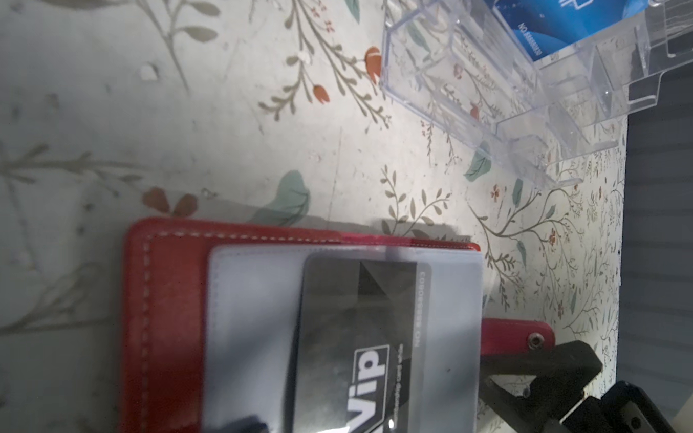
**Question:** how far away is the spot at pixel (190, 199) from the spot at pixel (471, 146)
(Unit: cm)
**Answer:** Approx. 14.4cm

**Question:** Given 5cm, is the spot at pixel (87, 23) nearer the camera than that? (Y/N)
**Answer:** N

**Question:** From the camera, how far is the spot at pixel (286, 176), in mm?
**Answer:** Approx. 111mm

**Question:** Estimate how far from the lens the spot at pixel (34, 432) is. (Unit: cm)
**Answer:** Approx. 7.4cm

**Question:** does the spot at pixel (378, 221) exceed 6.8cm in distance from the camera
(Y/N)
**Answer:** Y

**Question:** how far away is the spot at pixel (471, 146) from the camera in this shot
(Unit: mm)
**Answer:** Approx. 184mm

